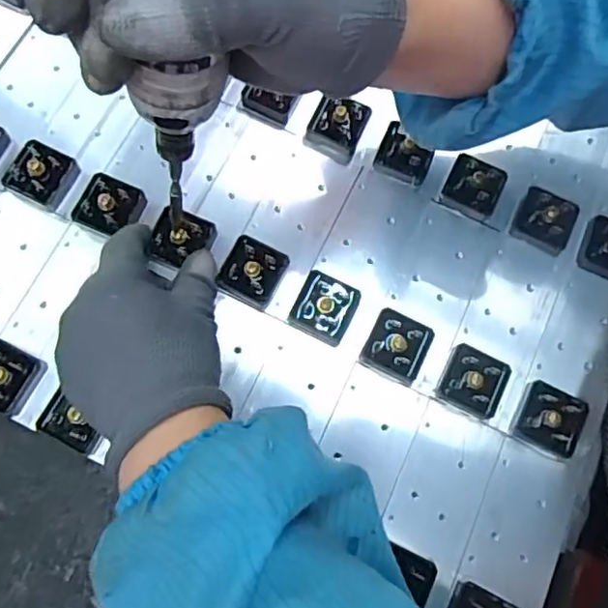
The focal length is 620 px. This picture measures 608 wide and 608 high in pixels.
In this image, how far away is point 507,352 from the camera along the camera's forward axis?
389 millimetres

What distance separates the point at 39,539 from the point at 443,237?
311mm

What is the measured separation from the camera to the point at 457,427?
376mm

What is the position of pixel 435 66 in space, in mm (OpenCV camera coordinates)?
(57, -104, 262)

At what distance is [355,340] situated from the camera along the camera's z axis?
1.267ft

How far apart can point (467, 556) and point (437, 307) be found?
145 mm

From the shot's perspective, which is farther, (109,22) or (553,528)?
(553,528)

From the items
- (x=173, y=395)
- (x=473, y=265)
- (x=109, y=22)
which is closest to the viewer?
(x=109, y=22)

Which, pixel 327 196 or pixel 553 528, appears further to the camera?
pixel 327 196

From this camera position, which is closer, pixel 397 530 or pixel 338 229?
pixel 397 530

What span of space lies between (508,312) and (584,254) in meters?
0.064

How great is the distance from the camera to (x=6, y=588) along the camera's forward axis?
37.0 centimetres

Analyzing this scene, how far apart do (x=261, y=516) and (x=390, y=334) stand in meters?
0.175

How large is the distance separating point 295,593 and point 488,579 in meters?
0.173

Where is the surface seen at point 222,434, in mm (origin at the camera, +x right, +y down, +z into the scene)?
(-33, 52, 253)

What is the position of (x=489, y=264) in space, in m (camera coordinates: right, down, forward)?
(0.121, -0.026, 0.401)

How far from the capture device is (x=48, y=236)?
394mm

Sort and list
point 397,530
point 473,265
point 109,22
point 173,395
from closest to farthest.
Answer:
1. point 109,22
2. point 173,395
3. point 397,530
4. point 473,265

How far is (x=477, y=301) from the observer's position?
395mm

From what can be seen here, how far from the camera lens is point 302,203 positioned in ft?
1.333

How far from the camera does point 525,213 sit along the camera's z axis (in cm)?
40.1

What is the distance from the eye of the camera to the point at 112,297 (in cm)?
30.1

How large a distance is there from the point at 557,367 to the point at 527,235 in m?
0.086
